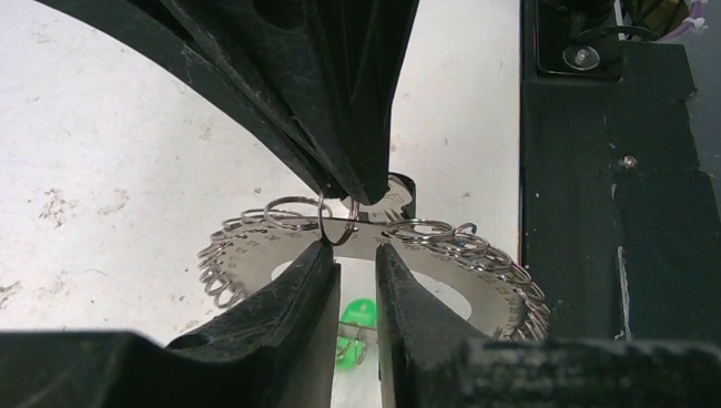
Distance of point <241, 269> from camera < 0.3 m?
Yes

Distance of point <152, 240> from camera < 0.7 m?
Yes

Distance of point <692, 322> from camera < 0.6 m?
Yes

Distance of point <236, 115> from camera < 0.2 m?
Yes

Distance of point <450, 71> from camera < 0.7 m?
Yes

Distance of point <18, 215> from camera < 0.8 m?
Yes

